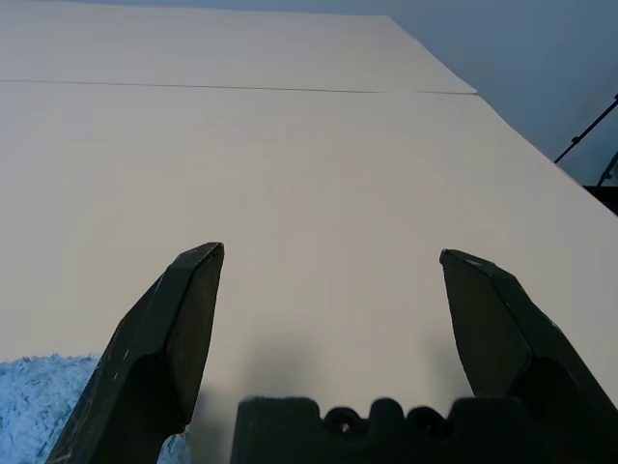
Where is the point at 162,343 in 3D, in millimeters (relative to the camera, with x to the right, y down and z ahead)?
(-25, 20, 68)

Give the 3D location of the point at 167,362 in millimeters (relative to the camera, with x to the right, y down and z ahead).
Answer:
(-25, 24, 69)

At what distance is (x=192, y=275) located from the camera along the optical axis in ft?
0.286

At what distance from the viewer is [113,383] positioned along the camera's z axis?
0.061 metres

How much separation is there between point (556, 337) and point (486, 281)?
0.020m

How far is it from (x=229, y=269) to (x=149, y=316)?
13.1 cm

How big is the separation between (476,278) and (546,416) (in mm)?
34

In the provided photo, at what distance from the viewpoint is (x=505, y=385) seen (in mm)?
84

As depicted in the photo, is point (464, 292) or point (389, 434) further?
point (464, 292)

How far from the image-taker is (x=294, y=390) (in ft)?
0.503

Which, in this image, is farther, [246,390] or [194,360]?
[246,390]

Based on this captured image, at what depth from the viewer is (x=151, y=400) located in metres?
0.069

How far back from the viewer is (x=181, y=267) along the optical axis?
0.089 metres

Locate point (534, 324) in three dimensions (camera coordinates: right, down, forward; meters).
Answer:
(0.050, 0.020, 0.081)

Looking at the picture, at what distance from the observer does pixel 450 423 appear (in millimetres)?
60

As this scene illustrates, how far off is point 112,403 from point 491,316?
0.267 ft

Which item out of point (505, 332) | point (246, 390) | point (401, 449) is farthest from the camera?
point (246, 390)

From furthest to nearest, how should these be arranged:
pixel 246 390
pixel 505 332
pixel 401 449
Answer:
pixel 246 390, pixel 505 332, pixel 401 449

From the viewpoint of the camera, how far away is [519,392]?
0.266 feet

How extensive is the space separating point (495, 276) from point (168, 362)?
0.254ft

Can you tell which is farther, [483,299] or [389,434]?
[483,299]

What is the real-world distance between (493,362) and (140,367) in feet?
0.252

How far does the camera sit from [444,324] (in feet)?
0.594
